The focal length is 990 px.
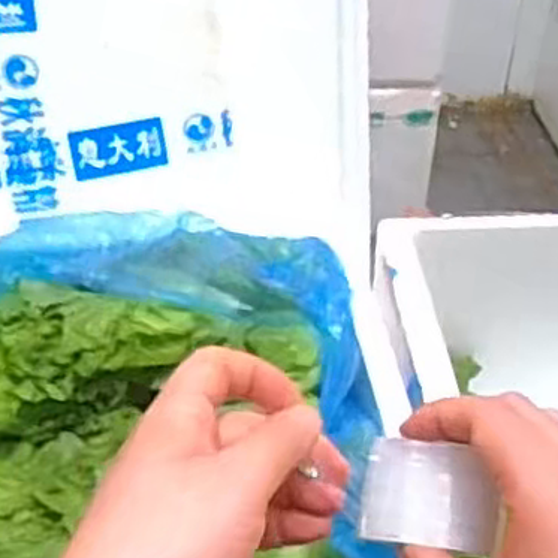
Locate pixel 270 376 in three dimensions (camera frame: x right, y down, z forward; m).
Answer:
(-0.003, 0.040, 0.410)

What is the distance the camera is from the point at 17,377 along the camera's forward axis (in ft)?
2.854

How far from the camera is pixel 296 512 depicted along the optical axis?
39.9 cm

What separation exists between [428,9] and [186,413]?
1037 mm

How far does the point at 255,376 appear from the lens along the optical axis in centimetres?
40.9

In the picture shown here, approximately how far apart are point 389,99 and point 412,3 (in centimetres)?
16.1

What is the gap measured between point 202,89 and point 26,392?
44.2cm

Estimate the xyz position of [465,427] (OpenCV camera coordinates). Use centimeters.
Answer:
(7.1, 5.7, 37.2)

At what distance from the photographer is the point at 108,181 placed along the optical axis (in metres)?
1.145

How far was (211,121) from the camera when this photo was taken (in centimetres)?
116.3

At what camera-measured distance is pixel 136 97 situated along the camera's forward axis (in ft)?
3.706

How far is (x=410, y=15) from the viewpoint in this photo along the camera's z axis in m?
1.295

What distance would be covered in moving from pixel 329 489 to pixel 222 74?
829 mm

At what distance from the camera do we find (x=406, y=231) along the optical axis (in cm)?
106.6

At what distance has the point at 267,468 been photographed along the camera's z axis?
13.90 inches

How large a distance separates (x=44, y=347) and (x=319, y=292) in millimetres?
240

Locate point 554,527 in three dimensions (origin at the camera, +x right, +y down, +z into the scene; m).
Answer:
(0.094, 0.085, 0.332)
